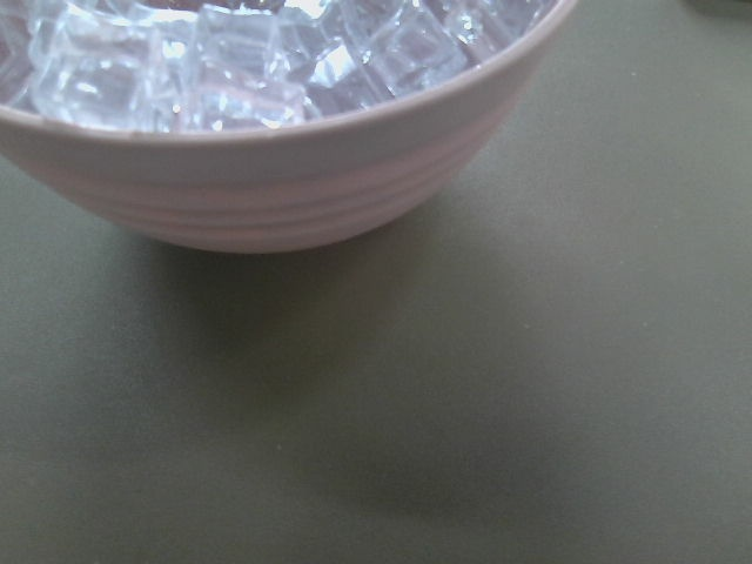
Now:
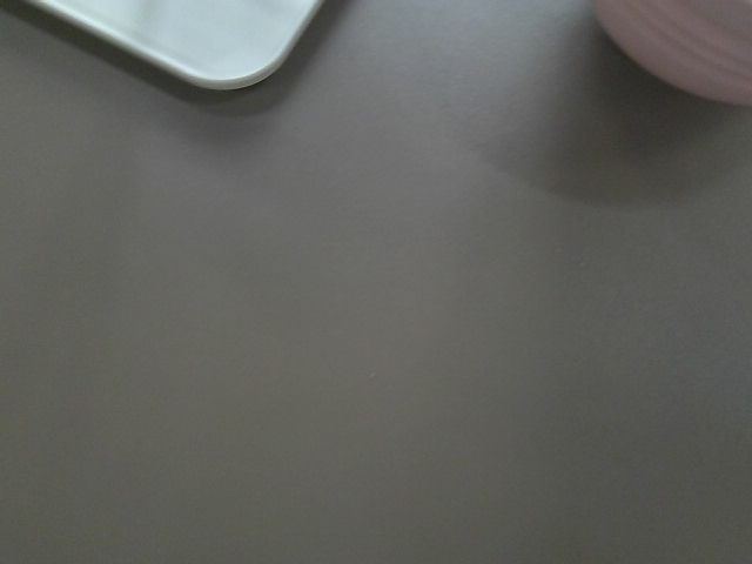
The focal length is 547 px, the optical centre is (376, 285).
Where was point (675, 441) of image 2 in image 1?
out of view
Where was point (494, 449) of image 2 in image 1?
out of view
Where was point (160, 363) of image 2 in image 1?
out of view
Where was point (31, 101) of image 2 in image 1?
out of view
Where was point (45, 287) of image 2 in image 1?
out of view
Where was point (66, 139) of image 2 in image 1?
out of view
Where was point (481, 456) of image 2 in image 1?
out of view
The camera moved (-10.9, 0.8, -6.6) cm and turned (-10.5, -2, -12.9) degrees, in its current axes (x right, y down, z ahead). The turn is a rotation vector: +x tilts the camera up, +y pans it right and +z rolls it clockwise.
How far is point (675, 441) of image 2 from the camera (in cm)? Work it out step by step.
Match in image 1: out of view, so can't triangulate
Estimated depth ~ 22.4 cm
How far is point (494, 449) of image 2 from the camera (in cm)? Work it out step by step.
Match in image 1: out of view, so can't triangulate
Estimated depth ~ 21.8 cm
